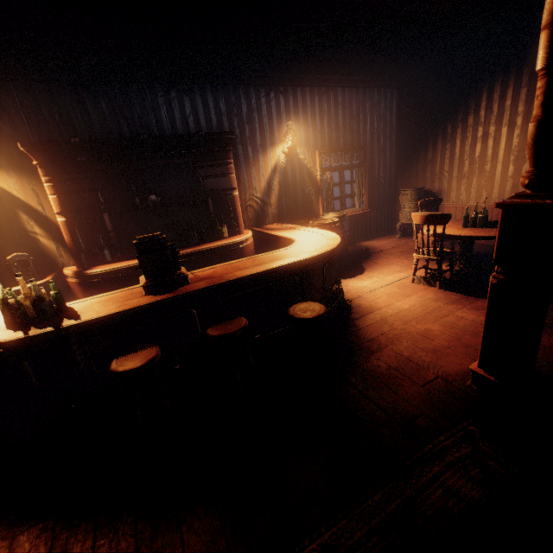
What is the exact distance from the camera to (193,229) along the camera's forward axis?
17.2 ft

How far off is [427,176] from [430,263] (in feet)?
9.44

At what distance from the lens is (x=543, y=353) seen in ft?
9.23

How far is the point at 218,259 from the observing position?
17.0 ft

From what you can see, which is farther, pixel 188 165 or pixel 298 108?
pixel 298 108

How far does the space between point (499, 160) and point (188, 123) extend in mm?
6245

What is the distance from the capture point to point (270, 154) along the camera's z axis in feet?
19.8

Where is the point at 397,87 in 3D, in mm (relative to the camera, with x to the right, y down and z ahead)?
(3081, -4825, 7066)

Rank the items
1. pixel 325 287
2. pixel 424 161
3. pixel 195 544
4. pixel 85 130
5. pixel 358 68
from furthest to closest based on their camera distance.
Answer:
pixel 424 161, pixel 358 68, pixel 85 130, pixel 325 287, pixel 195 544

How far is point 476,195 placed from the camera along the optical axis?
620cm

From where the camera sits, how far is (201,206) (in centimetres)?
557

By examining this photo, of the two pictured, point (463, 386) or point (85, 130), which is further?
point (85, 130)

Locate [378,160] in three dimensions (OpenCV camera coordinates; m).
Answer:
(2.74, -3.14, 7.46)

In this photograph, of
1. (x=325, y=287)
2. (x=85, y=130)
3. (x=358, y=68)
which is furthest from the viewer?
(x=358, y=68)

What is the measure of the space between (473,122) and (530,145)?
5374 mm

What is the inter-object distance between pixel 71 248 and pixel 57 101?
2247 mm

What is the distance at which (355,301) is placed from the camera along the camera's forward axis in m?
4.42

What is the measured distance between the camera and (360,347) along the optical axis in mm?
3275

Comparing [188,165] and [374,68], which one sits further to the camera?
[374,68]

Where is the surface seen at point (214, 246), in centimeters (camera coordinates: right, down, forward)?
(-114, -55, 511)

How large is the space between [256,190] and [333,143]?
236 centimetres

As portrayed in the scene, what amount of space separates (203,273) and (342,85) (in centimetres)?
571

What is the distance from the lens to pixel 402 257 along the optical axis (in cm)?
609
